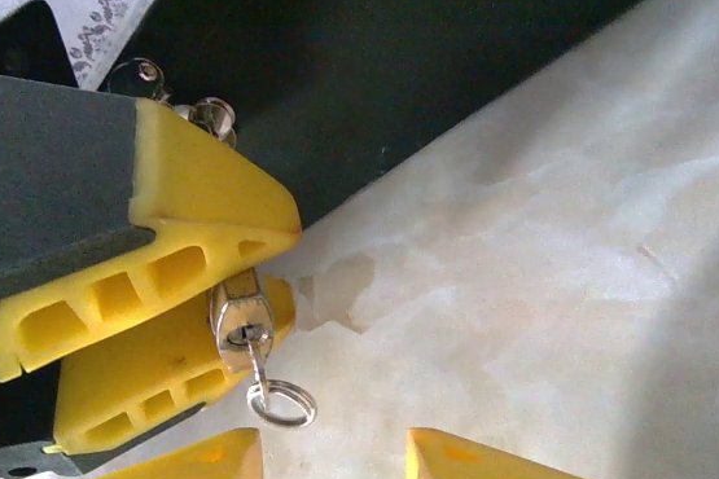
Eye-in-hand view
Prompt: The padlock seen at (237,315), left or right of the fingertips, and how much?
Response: Left: 0.020m

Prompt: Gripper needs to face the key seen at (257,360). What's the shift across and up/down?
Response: Left: 0.017m; up: 0.002m

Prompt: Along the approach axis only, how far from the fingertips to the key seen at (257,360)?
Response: 0.026m

